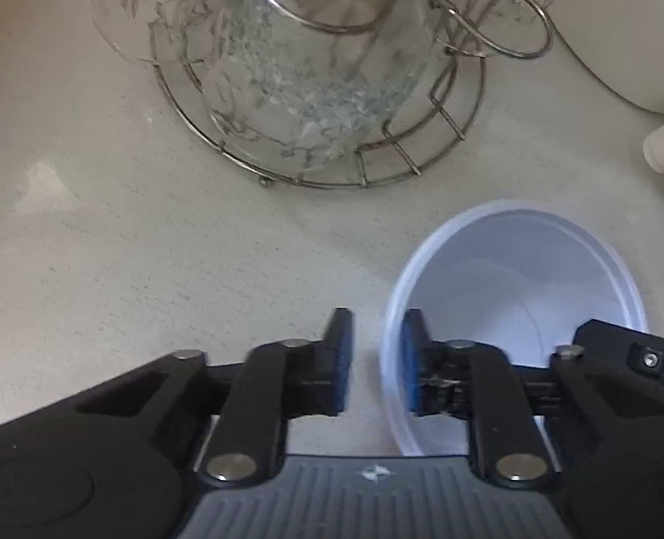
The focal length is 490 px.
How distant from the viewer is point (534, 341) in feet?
0.649

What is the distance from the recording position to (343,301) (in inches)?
7.91

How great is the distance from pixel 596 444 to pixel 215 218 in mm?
165

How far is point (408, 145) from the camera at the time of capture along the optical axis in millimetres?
218

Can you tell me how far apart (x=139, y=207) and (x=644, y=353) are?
20.1cm

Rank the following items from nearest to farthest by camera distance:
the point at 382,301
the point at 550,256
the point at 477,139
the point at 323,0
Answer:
the point at 323,0 → the point at 550,256 → the point at 382,301 → the point at 477,139

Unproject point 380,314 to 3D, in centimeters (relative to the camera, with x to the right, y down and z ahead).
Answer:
(2.0, 1.9, 20.3)

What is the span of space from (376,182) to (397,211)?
1.6cm

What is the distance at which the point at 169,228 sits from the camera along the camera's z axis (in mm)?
191

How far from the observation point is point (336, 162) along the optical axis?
209 millimetres

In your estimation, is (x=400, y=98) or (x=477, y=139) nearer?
(x=400, y=98)

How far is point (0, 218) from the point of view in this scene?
0.571 feet

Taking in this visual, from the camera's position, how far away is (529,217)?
0.567 feet

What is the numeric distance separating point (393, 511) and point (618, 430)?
0.122 feet

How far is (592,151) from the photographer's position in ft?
0.808

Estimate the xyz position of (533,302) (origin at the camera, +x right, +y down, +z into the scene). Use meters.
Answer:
(0.085, 0.016, 0.196)

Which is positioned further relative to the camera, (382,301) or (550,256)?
(382,301)

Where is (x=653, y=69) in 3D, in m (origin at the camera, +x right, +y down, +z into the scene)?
(0.184, -0.111, 0.222)

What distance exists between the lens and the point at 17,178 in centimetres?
17.8

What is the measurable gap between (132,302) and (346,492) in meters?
0.147

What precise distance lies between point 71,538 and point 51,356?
148mm

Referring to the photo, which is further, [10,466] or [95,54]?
[95,54]

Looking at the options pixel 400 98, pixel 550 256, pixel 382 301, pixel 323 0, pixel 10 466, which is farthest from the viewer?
pixel 382 301
